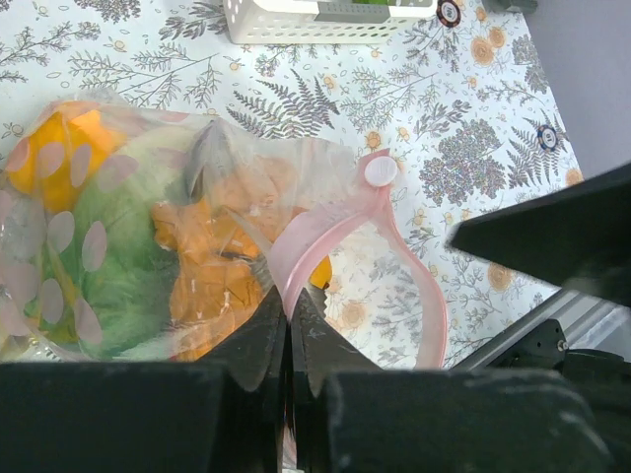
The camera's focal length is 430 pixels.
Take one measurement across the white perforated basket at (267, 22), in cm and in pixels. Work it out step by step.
True size ≈ 19.6 cm
Opposite edges: (228, 22), (415, 22)
Size in pixels = 415 - 228 = 187 px
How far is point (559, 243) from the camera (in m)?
0.171
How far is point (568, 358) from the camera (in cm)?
44.1
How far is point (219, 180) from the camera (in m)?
0.234
